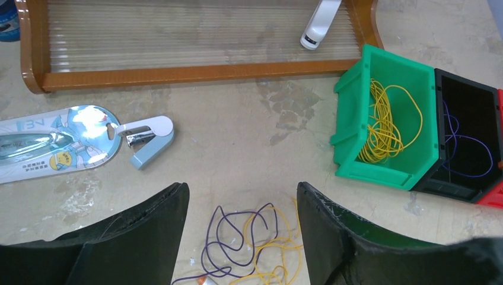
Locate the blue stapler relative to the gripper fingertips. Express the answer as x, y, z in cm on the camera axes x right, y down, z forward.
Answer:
(-11.8, -4.2, 15.9)
